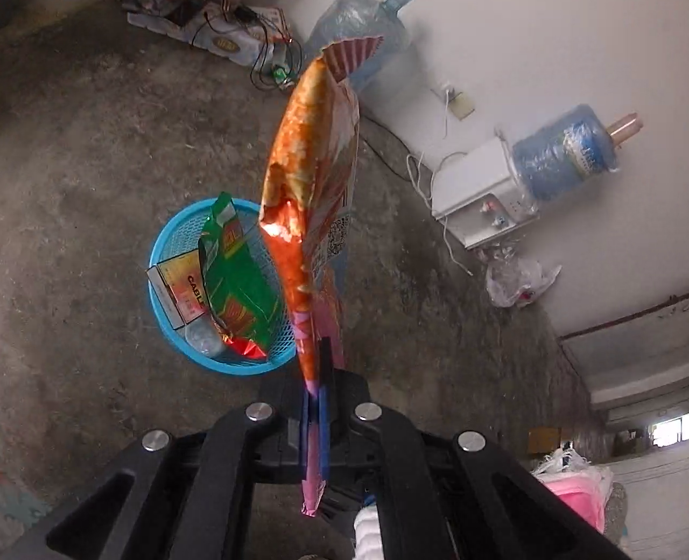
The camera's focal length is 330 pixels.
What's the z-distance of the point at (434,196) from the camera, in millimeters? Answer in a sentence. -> The distance between the lens and the point at (434,196) is 1283 mm.
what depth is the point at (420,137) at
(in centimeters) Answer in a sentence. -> From the viewpoint of this photo, the point at (420,137) is 126.2 cm away.
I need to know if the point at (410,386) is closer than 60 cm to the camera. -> Nope
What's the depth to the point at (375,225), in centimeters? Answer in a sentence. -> The depth of the point at (375,225) is 100.4 cm.
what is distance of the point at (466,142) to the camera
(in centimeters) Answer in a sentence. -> Measured from the camera, the point at (466,142) is 121.6 cm away.
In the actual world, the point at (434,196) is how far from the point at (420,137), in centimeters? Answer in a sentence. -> The estimated distance from the point at (420,137) to the point at (434,196) is 25.9 cm.
